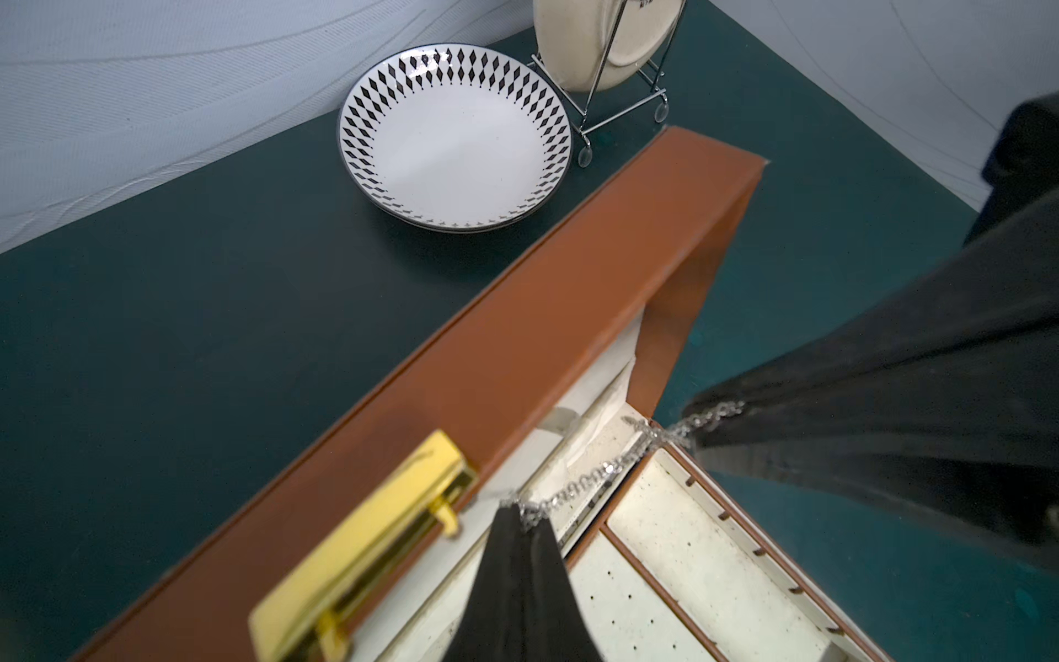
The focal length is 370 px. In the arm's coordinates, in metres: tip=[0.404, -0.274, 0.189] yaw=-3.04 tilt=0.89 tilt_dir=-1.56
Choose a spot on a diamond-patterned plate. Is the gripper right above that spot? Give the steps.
Diamond-patterned plate: pixel (458, 142)
Going straight down, the gripper lands at: (496, 507)
Offset right in the image ≈ -0.046 m
Offset up in the image ≈ 0.306 m
Image right, in the arm's axes = (cos(yaw), sin(yaw)) = (cos(-3.04), sin(-3.04)) = (-0.995, -0.101)
Image up, in the arm's axes = (-sin(yaw), cos(yaw)) = (0.101, -0.995)
Move = offset right × image right + offset up × image up = -0.046 × (-0.995, -0.101) + 0.306 × (0.101, -0.995) = (0.077, -0.300) m
Target = tip + move = (0.404, -0.274) + (0.077, -0.300) = (0.481, -0.574) m
Distance to move = √(0.077² + (-0.300)²) = 0.310 m
Lined up (within 0.02 m)? 0.310 ≥ 0.02, so no
